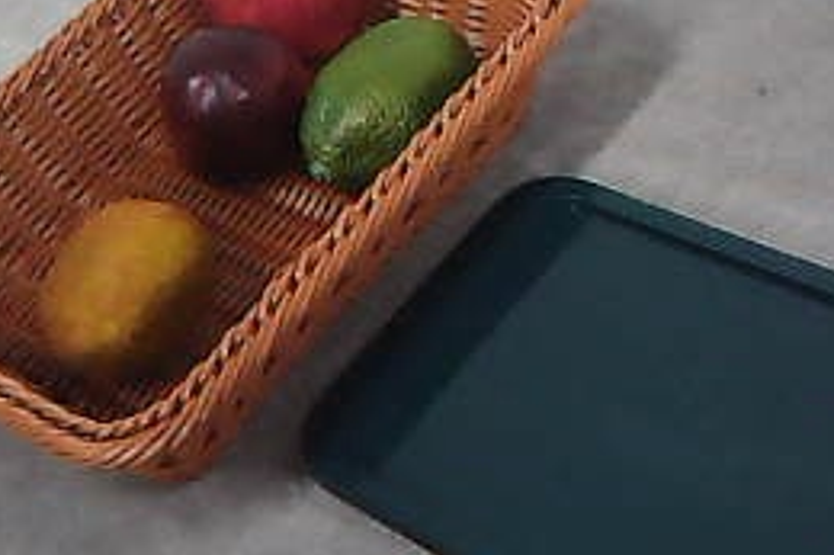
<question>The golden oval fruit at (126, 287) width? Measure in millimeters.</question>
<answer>It's about 55 mm across.</answer>
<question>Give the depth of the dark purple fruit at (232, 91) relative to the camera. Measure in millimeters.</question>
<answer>Around 552 mm.</answer>
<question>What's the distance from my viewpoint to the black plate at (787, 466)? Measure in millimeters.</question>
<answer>Estimated at 458 mm.</answer>
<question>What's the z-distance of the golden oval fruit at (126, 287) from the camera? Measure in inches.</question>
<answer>20.1 in.</answer>
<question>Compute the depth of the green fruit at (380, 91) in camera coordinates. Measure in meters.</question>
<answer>0.536 m or so.</answer>
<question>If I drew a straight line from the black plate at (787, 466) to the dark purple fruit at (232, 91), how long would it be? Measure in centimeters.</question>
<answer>Looks like 24.2 cm.</answer>
